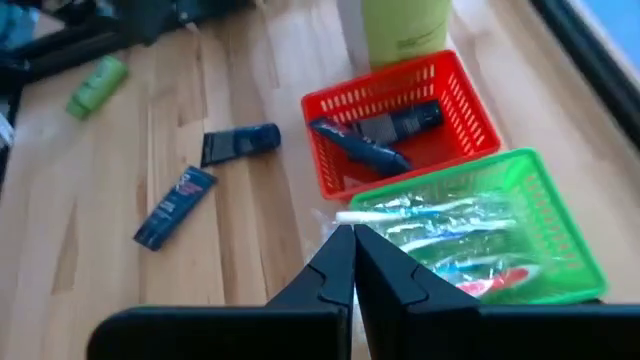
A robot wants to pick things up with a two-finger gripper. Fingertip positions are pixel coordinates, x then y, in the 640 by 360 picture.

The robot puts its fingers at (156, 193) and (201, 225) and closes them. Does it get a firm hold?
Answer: Yes

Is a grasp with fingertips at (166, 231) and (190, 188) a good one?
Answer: No

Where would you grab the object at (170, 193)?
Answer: [[150, 203], [205, 220]]

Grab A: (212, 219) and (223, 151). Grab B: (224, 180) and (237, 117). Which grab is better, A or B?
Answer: B

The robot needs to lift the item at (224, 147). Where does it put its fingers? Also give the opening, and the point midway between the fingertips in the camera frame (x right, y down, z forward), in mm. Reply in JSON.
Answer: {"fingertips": [[238, 121], [243, 170]], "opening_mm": 66, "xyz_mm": [-99, -41, 376]}

